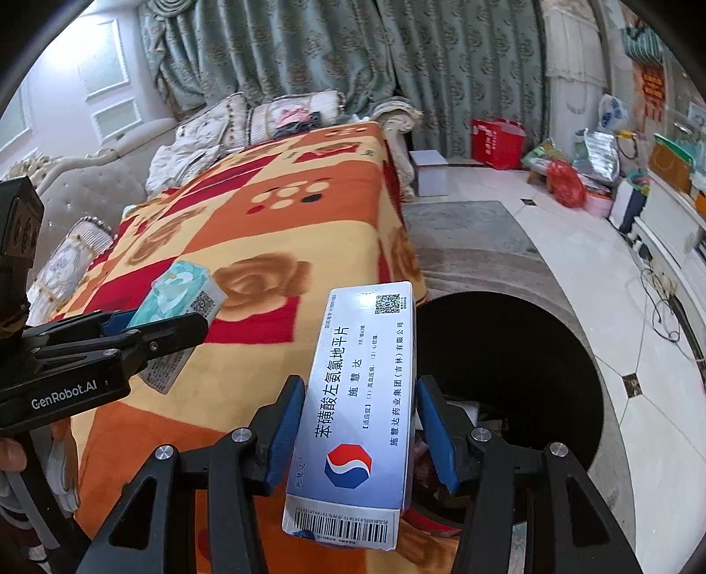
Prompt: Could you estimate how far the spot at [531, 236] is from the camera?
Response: about 1025 mm

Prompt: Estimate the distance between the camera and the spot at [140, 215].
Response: about 801 mm

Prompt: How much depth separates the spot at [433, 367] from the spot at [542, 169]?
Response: about 949 mm

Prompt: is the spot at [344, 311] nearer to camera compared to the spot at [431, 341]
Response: yes

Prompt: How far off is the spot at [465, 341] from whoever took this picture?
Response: about 264 mm

